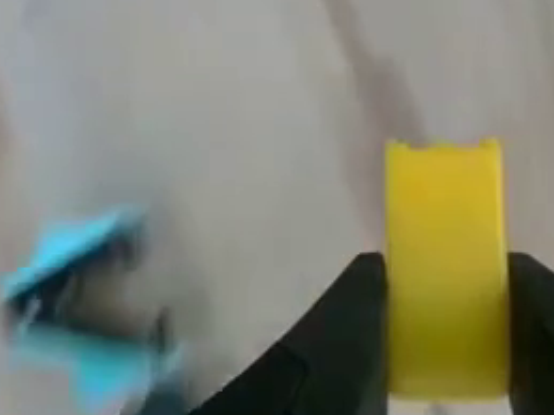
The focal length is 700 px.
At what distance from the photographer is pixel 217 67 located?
185mm

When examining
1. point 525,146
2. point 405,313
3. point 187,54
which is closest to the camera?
point 405,313

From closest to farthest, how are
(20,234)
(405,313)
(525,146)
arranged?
(405,313) < (525,146) < (20,234)

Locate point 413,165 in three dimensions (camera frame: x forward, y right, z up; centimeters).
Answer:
(10.1, 2.0, 0.6)

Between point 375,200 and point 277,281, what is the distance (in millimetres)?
35

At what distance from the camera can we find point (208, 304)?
19.5cm

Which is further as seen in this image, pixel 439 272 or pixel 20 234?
pixel 20 234

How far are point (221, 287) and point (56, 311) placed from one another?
4.8 centimetres

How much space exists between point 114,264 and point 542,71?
0.412ft

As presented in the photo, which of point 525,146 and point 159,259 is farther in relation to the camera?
point 159,259

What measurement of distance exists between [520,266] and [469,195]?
1.2 cm

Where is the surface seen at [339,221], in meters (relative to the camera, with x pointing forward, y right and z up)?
(0.179, 0.016, -0.003)

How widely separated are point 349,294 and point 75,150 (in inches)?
5.26

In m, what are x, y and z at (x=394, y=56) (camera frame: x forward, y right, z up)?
(0.168, 0.029, 0.037)

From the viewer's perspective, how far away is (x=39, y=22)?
20.2cm

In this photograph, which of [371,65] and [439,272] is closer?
[439,272]

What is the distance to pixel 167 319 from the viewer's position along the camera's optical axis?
0.657 feet

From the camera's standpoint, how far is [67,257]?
0.204 metres

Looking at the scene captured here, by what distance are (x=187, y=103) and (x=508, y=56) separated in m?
0.084

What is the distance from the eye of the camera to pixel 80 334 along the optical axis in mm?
203

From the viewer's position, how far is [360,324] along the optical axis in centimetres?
8.0

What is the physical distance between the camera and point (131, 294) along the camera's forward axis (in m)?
0.203

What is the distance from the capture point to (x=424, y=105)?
16.7 centimetres
